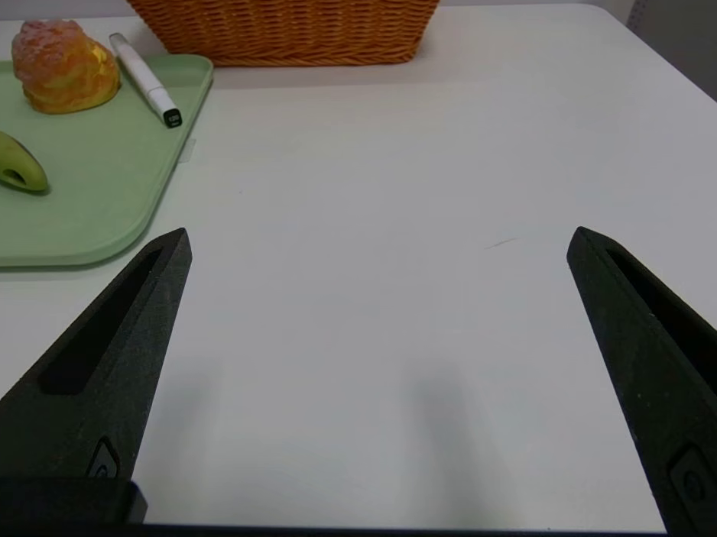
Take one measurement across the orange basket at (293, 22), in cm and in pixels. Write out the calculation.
Actual size ≈ 23.6 cm
Edges: (149, 27), (426, 27)
Apparent size = 426 - 149 = 277 px
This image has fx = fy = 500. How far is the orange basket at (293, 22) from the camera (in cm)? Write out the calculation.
Depth = focal length · actual size / apparent size = 500 · 23.6 / 277 = 42.6 cm
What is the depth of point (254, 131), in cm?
36.7
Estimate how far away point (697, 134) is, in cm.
34.5
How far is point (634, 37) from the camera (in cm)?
47.6
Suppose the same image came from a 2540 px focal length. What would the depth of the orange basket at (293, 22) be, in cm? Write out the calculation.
Depth = focal length · actual size / apparent size = 2540 · 23.6 / 277 = 216.4 cm
